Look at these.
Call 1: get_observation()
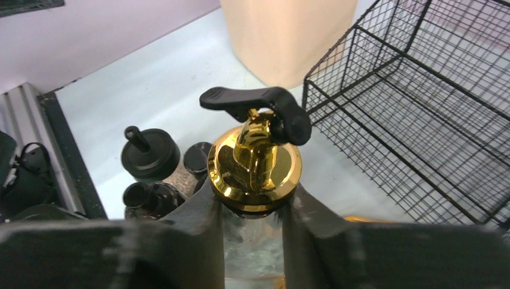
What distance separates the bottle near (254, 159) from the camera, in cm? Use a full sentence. Looking through the camera, the bottle near (254, 159) is about 8.9 cm away.
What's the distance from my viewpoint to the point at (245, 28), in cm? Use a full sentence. The z-distance from the camera to the point at (245, 28) is 39.7 cm.
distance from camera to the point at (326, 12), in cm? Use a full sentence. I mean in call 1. Measured from the camera, the point at (326, 12) is 35.6 cm away.
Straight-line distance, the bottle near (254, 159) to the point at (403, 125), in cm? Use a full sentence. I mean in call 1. A straight line from the bottle near (254, 159) to the point at (403, 125) would be 38.3 cm long.
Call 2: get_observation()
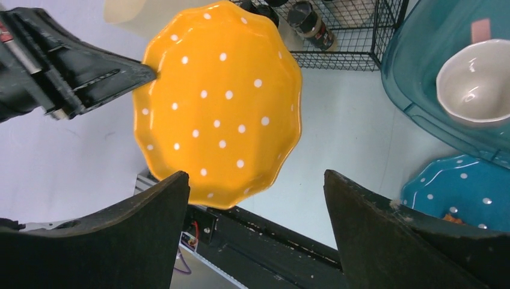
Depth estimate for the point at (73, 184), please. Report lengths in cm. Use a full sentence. The estimated depth of the point at (73, 184) from the camera is 74.2 cm.
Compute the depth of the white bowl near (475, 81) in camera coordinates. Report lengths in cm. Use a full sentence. The estimated depth of the white bowl near (475, 81) from the camera is 32.4 cm.
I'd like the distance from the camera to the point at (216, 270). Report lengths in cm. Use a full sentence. Relative to the camera, the point at (216, 270) sits at a depth of 60.5 cm.
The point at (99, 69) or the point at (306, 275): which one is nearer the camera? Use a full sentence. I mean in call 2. Between the point at (99, 69) and the point at (306, 275), the one more in the foreground is the point at (99, 69).
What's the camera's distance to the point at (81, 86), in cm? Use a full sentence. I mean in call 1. The point at (81, 86) appears at a camera distance of 53.3 cm.
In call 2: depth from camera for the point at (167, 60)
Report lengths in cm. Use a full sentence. As far as I can tell, the point at (167, 60) is 27.6 cm from the camera.
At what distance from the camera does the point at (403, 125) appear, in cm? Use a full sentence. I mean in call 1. The estimated depth of the point at (403, 125) from the camera is 39.5 cm.
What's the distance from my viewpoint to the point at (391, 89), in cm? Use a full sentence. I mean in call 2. Seen from the camera, the point at (391, 89) lies at a depth of 34.0 cm.
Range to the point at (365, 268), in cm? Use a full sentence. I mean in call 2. Measured from the camera, the point at (365, 268) is 9.2 cm away.
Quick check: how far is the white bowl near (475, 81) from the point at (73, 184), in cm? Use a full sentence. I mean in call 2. The estimated distance from the point at (73, 184) to the white bowl near (475, 81) is 93.1 cm.
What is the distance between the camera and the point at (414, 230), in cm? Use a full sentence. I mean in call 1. The distance between the lens and the point at (414, 230) is 3.4 cm.
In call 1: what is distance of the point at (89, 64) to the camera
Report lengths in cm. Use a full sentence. The camera sees the point at (89, 64) at a depth of 60.1 cm.
